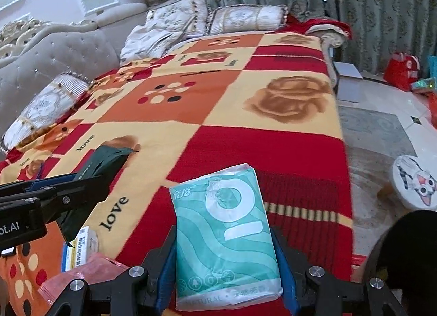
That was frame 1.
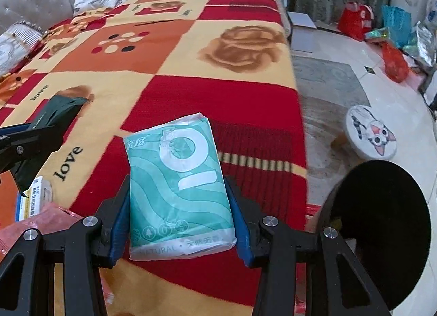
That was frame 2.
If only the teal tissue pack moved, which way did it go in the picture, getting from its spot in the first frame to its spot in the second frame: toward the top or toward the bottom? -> toward the top
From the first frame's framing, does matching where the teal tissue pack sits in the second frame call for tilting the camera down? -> yes
